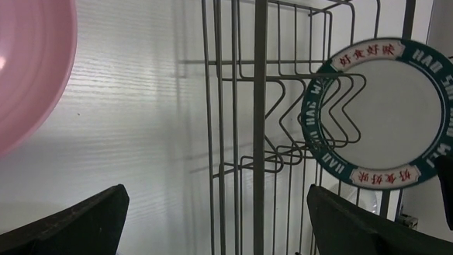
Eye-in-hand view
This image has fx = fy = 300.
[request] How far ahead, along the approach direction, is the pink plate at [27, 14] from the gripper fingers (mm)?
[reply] 113
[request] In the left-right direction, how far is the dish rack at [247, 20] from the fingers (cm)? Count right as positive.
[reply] 2.8
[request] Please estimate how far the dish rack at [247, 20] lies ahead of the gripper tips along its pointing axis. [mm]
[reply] 233
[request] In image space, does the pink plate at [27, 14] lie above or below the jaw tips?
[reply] above
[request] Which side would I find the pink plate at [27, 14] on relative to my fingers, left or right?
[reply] left
